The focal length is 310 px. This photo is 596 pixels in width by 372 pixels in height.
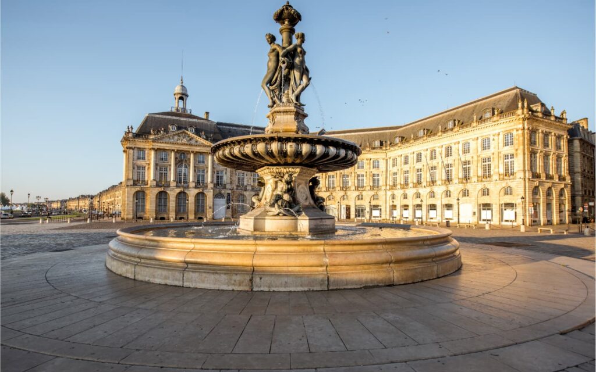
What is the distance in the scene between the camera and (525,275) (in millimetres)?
6891

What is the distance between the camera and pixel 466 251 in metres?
10.8

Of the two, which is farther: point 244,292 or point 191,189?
point 191,189

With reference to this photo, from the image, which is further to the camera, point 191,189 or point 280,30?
point 191,189

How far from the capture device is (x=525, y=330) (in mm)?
3752

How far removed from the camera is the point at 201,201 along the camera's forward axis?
57.9 meters

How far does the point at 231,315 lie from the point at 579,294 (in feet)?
19.5

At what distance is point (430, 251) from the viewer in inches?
251

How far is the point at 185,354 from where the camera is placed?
10.1 ft

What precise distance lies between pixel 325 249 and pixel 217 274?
1958 mm

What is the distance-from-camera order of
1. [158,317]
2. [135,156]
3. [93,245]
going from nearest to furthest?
[158,317]
[93,245]
[135,156]

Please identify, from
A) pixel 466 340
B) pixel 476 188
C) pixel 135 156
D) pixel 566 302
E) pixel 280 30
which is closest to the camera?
pixel 466 340

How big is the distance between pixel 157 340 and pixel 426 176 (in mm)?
52562

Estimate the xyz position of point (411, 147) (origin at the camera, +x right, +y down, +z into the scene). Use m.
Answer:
(19.77, -6.66, 53.72)

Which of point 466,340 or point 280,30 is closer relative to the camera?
point 466,340

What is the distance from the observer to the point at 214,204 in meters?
58.7

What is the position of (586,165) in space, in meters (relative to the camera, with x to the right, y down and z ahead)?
(48.15, -3.35, 51.25)

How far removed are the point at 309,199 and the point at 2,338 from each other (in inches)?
307

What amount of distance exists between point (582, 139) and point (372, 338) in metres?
65.8

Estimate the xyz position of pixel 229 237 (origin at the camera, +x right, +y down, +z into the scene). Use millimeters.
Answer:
(-1797, 1342, 8016)

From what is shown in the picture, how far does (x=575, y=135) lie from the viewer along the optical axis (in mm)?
50406

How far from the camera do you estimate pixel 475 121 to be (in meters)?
42.6

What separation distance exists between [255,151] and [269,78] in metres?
3.59
